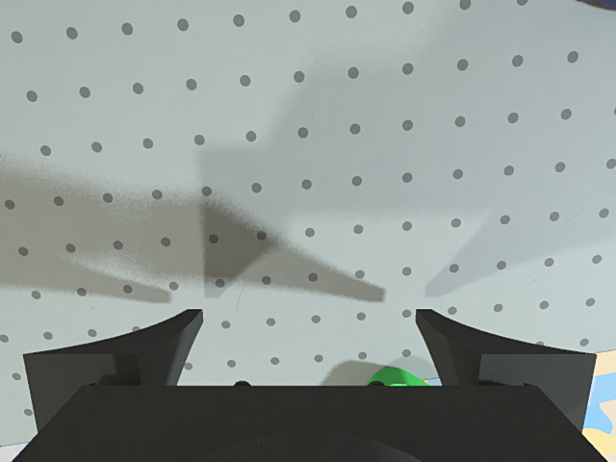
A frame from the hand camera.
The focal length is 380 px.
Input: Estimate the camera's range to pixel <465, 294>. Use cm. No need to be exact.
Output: Maybe 17 centimetres.
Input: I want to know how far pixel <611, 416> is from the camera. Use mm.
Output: The depth is 188 millimetres.
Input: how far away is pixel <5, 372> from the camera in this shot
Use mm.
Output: 181 millimetres, roughly.
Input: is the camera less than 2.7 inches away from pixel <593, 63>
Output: no
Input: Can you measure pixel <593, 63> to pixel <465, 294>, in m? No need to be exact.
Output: 0.10 metres or so.
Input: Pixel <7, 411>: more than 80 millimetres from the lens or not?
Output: yes
